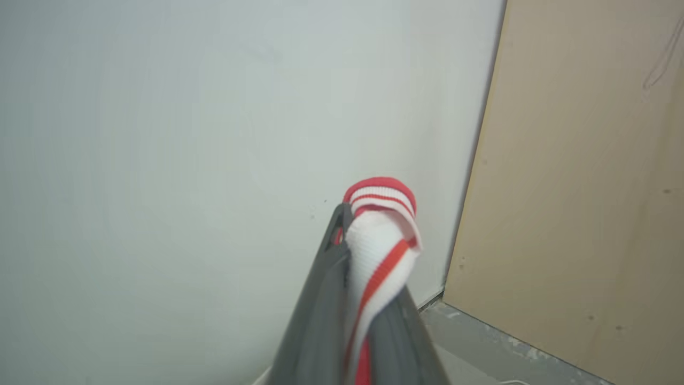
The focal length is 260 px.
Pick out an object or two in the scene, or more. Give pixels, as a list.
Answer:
- tan board (576, 176)

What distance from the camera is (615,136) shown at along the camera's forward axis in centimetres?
59.3

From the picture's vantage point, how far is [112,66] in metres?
0.242

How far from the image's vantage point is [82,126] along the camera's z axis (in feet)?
0.790

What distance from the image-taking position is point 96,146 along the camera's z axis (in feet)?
0.827

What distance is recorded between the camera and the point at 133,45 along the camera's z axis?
0.248 m
